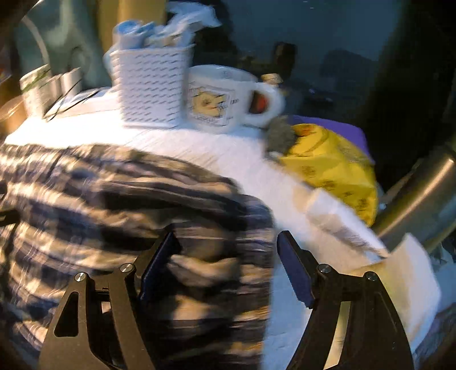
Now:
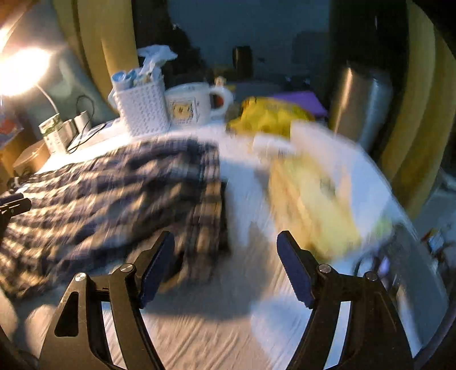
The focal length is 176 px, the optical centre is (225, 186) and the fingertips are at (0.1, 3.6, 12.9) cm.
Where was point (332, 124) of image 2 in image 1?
[403, 206]
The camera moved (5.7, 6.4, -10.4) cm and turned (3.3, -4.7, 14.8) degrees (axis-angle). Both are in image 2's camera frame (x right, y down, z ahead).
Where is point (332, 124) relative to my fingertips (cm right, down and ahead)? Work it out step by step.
Match in image 1: (403, 206)
Lens distortion: too large to triangulate
Estimated depth ≈ 20.4 cm
Right of the camera ≈ 15.0 cm
Down from the camera ≈ -8.7 cm
From the fingertips = (right, down, depth) - fingertips = (15.0, -8.7, 20.4) - (0.1, 3.6, 12.9) = (14.9, -12.3, 7.5) cm
Between the fingers? no
